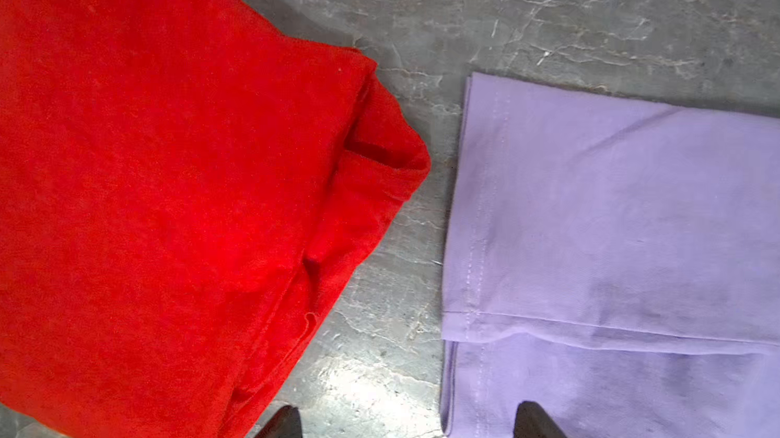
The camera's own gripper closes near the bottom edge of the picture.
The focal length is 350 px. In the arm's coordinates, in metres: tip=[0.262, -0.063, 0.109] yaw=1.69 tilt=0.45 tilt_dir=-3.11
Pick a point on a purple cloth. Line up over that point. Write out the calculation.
Purple cloth: pixel (668, 244)
Spot straight below the gripper: (398, 327)
Gap right in the image ≈ 0.149 m
Gap up in the image ≈ 0.042 m
Image right, in the arm's axes = (cos(yaw), sin(yaw)) = (cos(1.69), sin(1.69)) = (-0.119, 0.993)
Image up, in the arm's axes = (-sin(yaw), cos(yaw)) = (-0.993, -0.119)
Move = gap right * image right + gap up * image up = 0.149 * (-0.119, 0.993) + 0.042 * (-0.993, -0.119) = (-0.059, 0.143) m
Target = tip + move = (0.262, -0.063) + (-0.059, 0.143) = (0.203, 0.080) m
Length of the move = sqrt((-0.059)^2 + 0.143^2) = 0.155 m
Lined up to begin with (within 0.02 m)? 0.155 >= 0.02, so no
